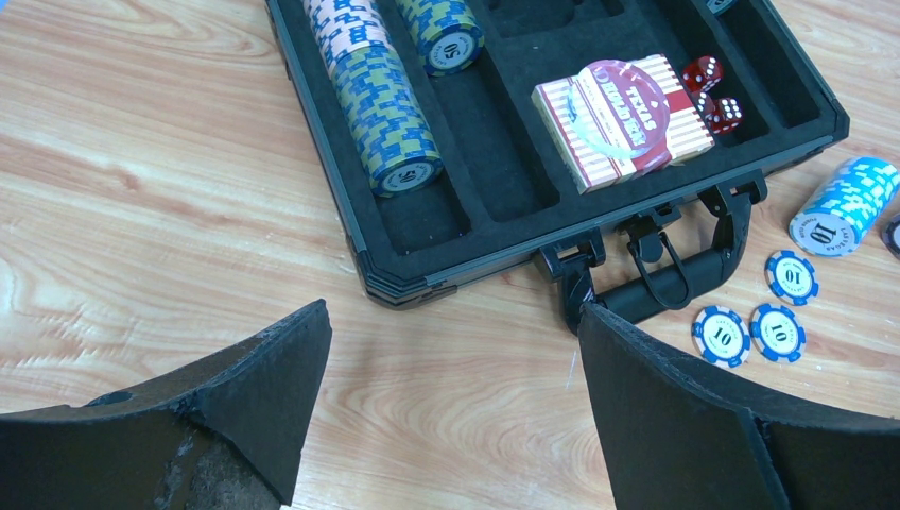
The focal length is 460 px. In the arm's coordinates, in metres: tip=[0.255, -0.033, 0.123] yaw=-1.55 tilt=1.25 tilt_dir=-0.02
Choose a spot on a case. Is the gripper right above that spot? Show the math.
Case: pixel (501, 215)
Spot straight below the gripper: (422, 361)
Gap right in the picture ≈ 0.037 m
Gap up in the picture ≈ 0.075 m
Picture right, in the arm's axes = (cos(yaw), sin(yaw)) = (cos(-1.55), sin(-1.55)) = (0.021, -1.000)
Picture up, in the arm's axes = (-sin(yaw), cos(yaw)) = (1.000, 0.021)
Move = gap right × picture right + gap up × picture up = 0.037 × (0.021, -1.000) + 0.075 × (1.000, 0.021) = (0.076, -0.035) m
New position = tip + move = (0.255, -0.033) + (0.076, -0.035) = (0.331, -0.068) m
Distance to move = √(0.076² + (-0.035)²) = 0.084 m
Lined up (within 0.02 m)? 0.084 ≥ 0.02, so no
